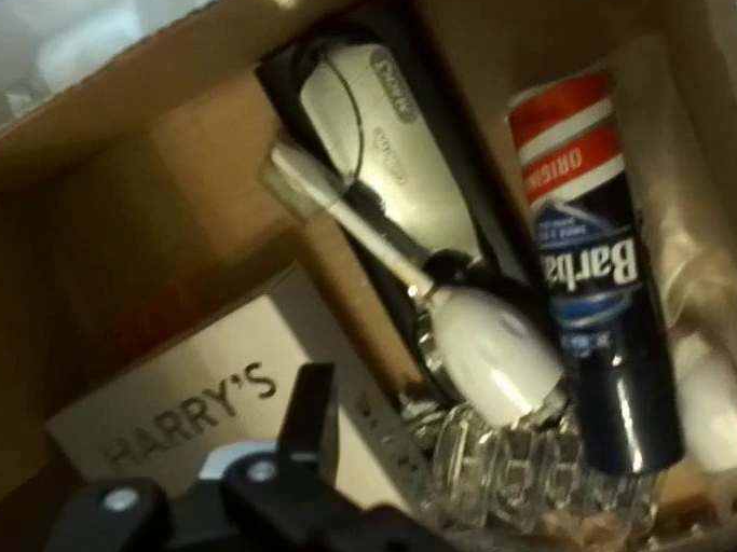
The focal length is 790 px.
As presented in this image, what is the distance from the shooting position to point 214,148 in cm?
30.4

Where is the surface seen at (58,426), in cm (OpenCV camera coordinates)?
(-11.7, 5.7, 30.5)

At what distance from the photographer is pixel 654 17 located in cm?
25.6

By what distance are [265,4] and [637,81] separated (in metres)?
0.120

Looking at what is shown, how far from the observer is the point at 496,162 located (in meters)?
0.280

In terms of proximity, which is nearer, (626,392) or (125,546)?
(125,546)

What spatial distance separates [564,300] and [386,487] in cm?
9.2

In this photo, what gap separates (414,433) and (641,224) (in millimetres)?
120

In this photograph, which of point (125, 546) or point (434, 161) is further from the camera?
point (434, 161)

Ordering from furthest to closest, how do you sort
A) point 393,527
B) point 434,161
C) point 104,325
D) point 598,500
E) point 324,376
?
1. point 104,325
2. point 598,500
3. point 434,161
4. point 324,376
5. point 393,527

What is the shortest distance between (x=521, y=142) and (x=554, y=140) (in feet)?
0.041

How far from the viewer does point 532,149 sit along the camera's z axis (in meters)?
0.244

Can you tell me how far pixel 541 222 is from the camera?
0.814ft

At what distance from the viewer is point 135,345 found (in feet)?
1.085

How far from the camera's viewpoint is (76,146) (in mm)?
281

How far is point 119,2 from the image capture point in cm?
27.5

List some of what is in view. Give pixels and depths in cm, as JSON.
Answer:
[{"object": "striped can", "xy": [601, 286], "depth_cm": 23.9}]

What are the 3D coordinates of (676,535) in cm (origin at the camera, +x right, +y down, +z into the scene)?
(11.9, 10.1, 30.0)
